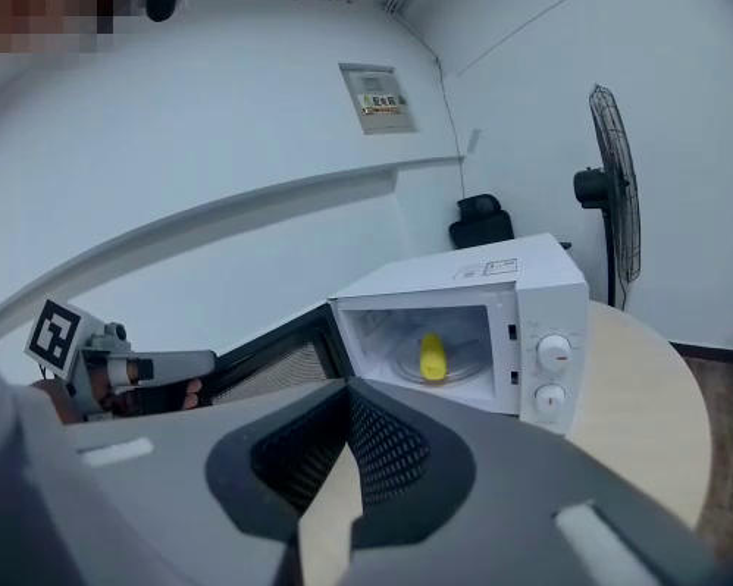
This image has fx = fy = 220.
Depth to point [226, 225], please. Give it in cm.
approximately 98.9 centimetres
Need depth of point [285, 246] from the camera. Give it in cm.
approximately 113.7 centimetres
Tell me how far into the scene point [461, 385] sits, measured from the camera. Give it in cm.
approximately 39.2 centimetres
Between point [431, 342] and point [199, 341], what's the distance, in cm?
approximately 115.0 centimetres
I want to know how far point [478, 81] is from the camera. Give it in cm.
approximately 109.4 centimetres
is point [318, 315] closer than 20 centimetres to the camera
no
